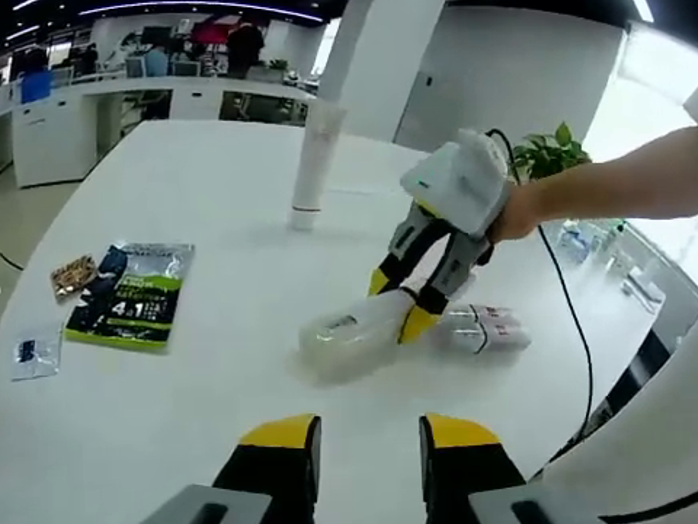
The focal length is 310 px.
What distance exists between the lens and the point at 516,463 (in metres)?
0.207

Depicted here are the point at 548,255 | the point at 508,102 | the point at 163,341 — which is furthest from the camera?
the point at 508,102

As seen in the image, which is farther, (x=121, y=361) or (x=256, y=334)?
(x=256, y=334)

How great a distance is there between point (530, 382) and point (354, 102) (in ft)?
9.031

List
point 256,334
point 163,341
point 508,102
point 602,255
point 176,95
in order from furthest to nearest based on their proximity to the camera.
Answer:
point 508,102 > point 176,95 > point 602,255 > point 256,334 > point 163,341

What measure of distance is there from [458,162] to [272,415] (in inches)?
9.63

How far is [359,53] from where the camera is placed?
2.240m

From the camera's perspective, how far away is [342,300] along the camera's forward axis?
1.117ft

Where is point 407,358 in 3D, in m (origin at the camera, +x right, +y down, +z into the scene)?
(0.058, 0.096, 0.293)

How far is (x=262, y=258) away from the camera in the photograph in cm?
36.4

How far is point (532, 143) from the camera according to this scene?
3.085ft

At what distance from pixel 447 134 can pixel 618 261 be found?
261.7 centimetres

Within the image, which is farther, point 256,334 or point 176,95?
point 176,95

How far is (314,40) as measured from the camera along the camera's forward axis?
4.968 m

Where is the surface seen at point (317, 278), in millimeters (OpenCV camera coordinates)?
(-37, 20, 361)

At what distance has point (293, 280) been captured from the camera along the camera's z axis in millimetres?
347

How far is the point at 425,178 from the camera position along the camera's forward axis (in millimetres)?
243

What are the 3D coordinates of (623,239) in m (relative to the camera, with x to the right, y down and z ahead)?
(1.082, -0.106, 0.857)

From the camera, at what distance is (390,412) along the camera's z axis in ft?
0.773

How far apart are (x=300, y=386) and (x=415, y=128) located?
3.745 meters

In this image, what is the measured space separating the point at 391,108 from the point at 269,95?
118.5cm

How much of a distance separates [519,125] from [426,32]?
123.8 cm

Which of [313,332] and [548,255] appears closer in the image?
[313,332]
